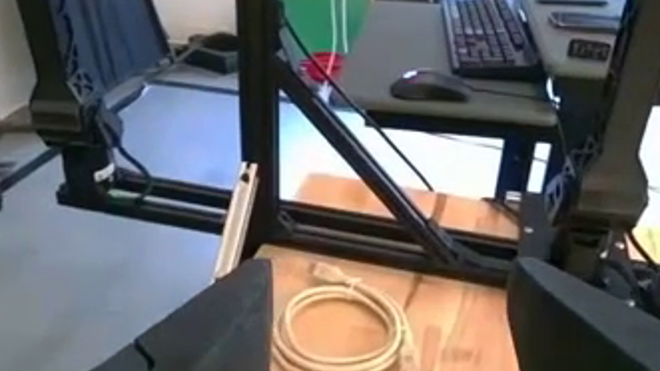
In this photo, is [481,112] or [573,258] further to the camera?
[481,112]

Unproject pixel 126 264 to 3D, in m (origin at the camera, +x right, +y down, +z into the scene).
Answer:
(-0.668, 0.258, 2.134)

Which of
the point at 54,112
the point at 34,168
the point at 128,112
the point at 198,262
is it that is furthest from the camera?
the point at 128,112

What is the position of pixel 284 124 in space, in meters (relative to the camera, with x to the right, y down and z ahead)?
(-0.060, -0.080, 0.852)

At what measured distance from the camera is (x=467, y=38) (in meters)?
1.227

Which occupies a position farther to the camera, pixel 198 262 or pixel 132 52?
pixel 132 52

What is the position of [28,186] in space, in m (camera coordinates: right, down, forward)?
(-1.181, 0.003, 2.540)

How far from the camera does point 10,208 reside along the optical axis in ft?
7.852

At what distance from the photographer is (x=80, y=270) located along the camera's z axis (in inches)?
82.34

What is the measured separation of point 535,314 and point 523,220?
756mm

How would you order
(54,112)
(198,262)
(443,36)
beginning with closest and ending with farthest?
(54,112) < (443,36) < (198,262)

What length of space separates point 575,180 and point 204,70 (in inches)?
123.78

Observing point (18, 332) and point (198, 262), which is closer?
point (18, 332)

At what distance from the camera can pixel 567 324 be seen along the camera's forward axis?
0.084 meters

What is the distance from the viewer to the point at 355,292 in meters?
0.705

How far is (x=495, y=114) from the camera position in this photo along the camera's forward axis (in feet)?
3.324

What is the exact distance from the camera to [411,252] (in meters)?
0.764

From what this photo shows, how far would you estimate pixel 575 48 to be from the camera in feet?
3.347

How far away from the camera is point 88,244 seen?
2.213 m

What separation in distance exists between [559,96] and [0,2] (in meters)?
2.516

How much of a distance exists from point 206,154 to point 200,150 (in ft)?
0.123

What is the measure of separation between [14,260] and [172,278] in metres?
0.530

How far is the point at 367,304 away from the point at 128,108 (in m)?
2.741
